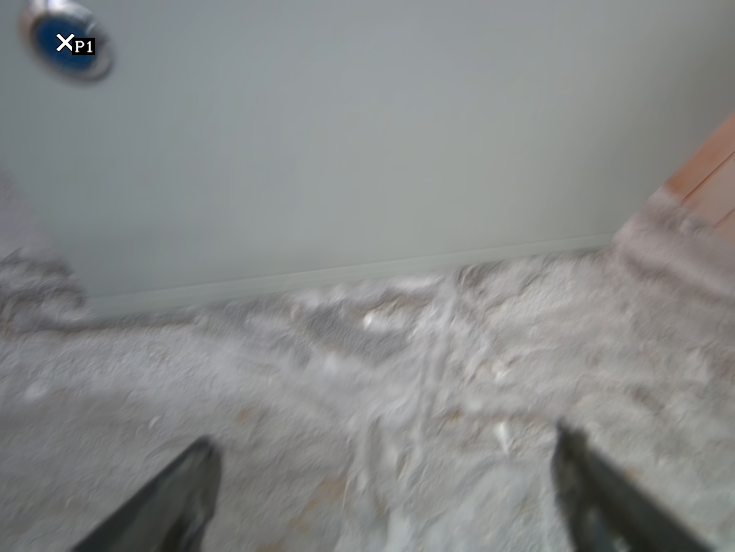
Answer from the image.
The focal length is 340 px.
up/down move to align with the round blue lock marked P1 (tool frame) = Up: 9.8 centimeters.
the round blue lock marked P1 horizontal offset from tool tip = Left: 11.9 centimeters.
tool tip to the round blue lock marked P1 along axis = 8.9 centimeters.
